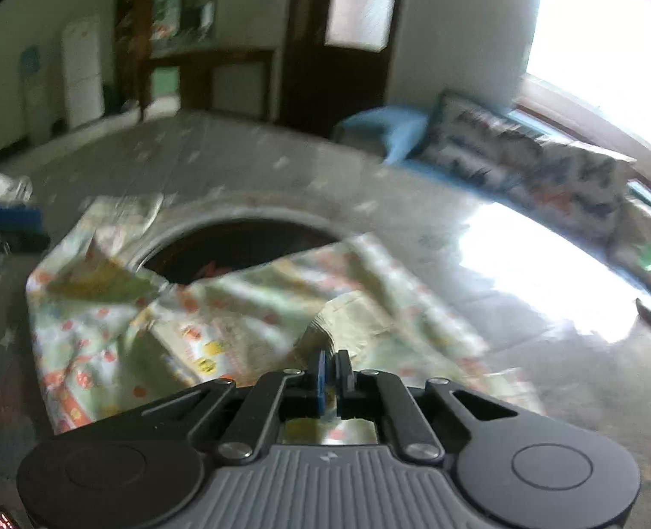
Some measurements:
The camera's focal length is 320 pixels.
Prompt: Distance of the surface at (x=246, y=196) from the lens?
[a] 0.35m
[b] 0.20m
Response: a

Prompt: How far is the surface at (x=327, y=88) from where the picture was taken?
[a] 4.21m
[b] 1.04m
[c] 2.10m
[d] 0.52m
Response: c

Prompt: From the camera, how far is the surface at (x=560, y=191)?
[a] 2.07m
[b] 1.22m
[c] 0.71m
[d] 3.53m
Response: b

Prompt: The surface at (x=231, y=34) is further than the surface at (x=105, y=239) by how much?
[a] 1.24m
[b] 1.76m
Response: b

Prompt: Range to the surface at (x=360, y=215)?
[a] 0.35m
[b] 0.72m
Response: a

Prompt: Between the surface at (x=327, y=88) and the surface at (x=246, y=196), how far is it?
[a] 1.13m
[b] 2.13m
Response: b

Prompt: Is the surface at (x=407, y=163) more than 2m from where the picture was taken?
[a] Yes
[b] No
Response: b

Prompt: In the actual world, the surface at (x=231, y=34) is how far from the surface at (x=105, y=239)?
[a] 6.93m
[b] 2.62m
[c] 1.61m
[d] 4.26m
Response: b

